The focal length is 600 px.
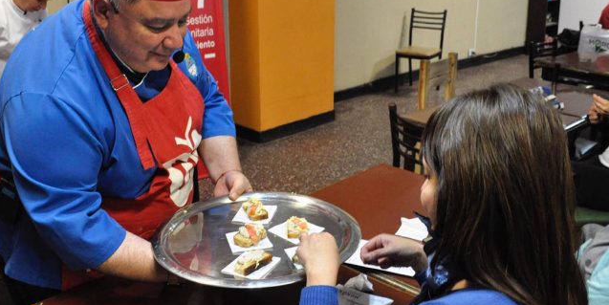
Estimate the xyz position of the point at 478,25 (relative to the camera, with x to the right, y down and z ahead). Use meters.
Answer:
(2.34, -1.71, 8.08)

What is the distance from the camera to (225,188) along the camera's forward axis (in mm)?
1774

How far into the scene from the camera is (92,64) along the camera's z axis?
1.33m

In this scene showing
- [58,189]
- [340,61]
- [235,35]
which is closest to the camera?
[58,189]

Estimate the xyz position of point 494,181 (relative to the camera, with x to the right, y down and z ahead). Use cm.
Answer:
(29, 4, 93)

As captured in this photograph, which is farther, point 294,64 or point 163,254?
point 294,64

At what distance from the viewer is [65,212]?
1211 millimetres

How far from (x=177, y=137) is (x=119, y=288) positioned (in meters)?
0.39

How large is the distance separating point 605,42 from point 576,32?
1.28 metres

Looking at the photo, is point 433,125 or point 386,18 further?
point 386,18

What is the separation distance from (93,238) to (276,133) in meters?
3.92

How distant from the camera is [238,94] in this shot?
504cm

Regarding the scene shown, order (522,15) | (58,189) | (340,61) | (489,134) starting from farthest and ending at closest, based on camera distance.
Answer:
1. (522,15)
2. (340,61)
3. (58,189)
4. (489,134)

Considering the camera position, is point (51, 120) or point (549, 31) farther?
point (549, 31)

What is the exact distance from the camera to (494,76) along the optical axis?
7.57 metres

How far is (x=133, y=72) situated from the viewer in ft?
4.64

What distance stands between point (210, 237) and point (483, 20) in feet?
24.4

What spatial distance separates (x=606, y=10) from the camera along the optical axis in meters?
5.98

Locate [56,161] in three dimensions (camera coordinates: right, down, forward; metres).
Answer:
(-0.50, 0.02, 1.21)

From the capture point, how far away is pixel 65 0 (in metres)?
4.13

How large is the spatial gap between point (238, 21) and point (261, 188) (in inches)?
58.9

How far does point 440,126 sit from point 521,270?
26 cm

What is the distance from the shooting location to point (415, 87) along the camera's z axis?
22.8 feet
